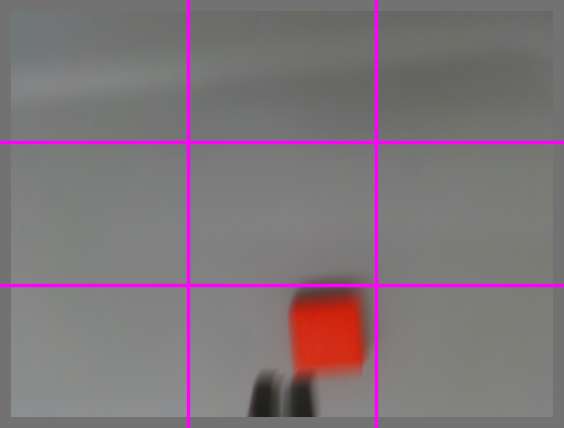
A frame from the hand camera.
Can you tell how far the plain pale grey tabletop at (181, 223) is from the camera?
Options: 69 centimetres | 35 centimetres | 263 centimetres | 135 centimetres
35 centimetres
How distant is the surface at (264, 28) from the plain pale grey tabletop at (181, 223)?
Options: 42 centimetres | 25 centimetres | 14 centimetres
14 centimetres
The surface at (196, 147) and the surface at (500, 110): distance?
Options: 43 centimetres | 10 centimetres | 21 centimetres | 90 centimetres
21 centimetres
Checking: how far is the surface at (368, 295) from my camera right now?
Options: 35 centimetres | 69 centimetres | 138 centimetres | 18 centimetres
35 centimetres
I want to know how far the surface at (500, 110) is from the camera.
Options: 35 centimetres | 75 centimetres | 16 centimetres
35 centimetres
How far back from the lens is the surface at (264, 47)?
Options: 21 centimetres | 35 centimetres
35 centimetres
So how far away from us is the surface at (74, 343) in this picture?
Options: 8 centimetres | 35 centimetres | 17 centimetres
35 centimetres
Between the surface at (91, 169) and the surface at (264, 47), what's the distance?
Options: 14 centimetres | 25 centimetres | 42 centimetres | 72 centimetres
14 centimetres
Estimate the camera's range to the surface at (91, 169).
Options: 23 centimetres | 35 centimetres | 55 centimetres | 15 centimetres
35 centimetres
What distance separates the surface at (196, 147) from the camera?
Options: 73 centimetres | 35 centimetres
35 centimetres
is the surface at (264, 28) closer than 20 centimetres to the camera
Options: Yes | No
No
